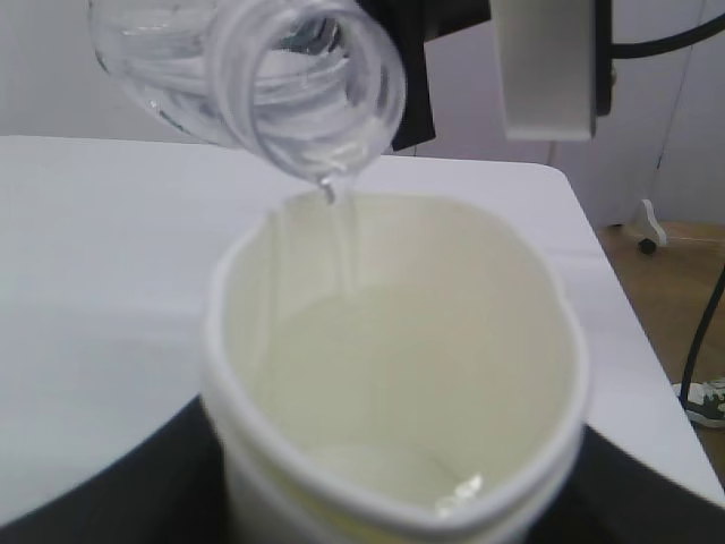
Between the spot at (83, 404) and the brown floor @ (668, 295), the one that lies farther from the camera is the brown floor @ (668, 295).
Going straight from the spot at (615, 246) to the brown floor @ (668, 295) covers 0.260 m.
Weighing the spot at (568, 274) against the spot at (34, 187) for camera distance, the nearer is the spot at (568, 274).
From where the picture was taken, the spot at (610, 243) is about 1.771 m away.
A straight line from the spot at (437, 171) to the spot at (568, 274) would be 0.191 m long.
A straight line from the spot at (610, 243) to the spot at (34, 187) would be 1.670 m long.
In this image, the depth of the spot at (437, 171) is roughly 0.527 m.
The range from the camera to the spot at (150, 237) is 0.409 m.
